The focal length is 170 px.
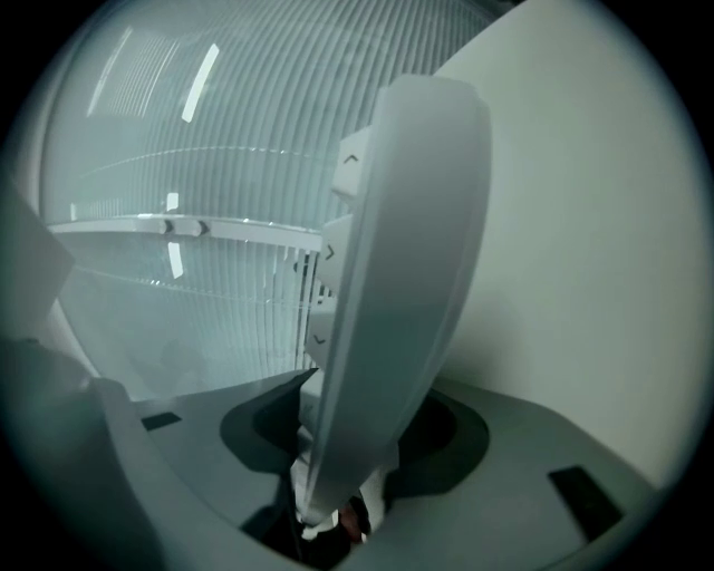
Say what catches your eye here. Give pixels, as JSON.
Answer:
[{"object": "keyboard", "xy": [407, 258]}]

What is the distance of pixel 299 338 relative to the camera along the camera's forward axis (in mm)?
420

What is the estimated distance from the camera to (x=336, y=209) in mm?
325

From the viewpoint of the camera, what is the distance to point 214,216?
0.896 feet

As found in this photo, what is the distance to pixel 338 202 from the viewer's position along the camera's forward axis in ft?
1.051
